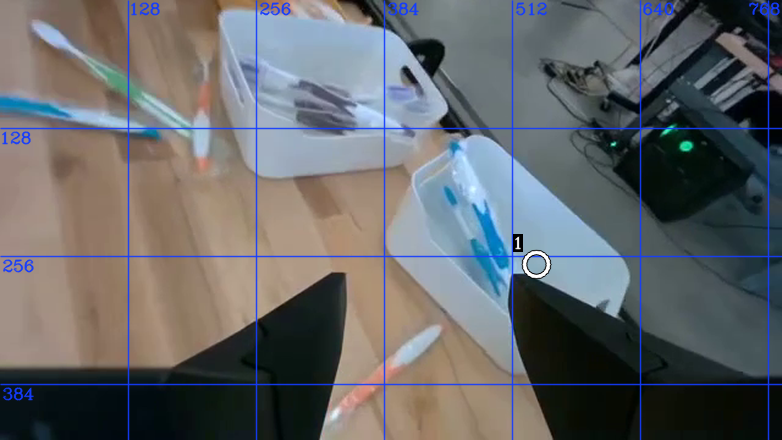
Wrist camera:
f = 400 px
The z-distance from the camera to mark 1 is 16 inches.
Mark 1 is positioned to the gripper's right.
